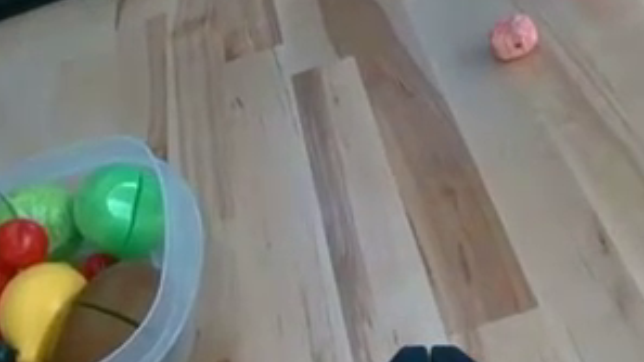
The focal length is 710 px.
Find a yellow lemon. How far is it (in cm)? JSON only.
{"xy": [44, 287], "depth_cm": 32.8}
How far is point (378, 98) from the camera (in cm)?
44.1
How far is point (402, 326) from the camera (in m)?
0.33
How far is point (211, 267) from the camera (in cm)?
38.2
